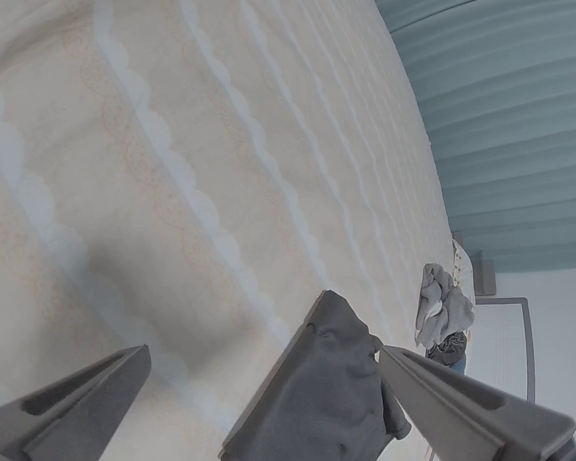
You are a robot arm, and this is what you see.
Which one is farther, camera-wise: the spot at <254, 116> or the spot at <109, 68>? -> spot at <254, 116>
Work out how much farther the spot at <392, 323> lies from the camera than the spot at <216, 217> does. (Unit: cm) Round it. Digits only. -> 24
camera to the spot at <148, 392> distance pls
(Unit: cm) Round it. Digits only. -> 11
